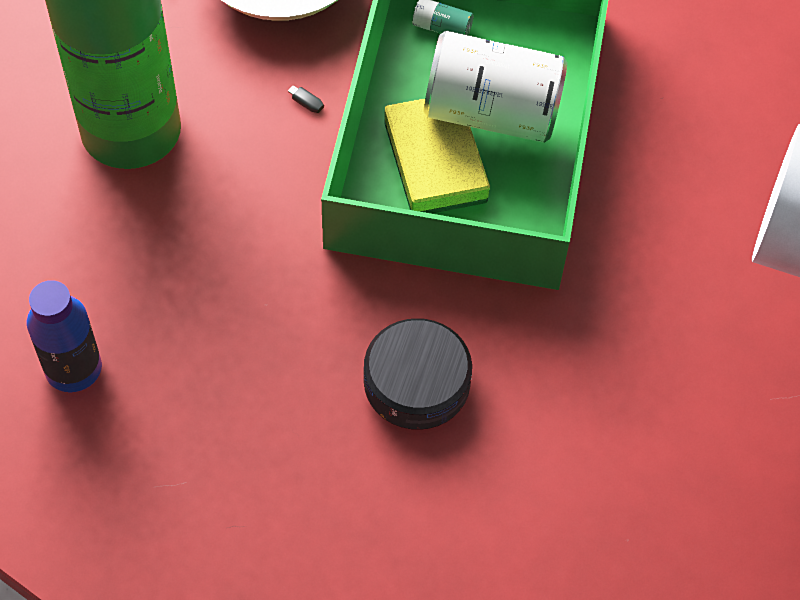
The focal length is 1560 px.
Measured from the camera, the bottle @ x=63, y=337 is 1.2 m away.
The battery @ x=442, y=18 lies at roughly 1.4 m from the camera.
The distance separating the surface at x=221, y=105 and the battery @ x=442, y=18 is roughly 0.2 m.
Taking depth into account, the bottle @ x=63, y=337 and the surface at x=573, y=103 are 0.5 m apart.
The distance between the lens and the can @ x=495, y=86 is 1.3 m.
The scene depth at the surface at x=573, y=103 is 1.4 m.
Measured from the camera, the surface at x=420, y=419 is 1.2 m away.
From the camera's viewpoint, the farther of the surface at x=78, y=310 and the surface at x=56, y=61 is the surface at x=56, y=61.
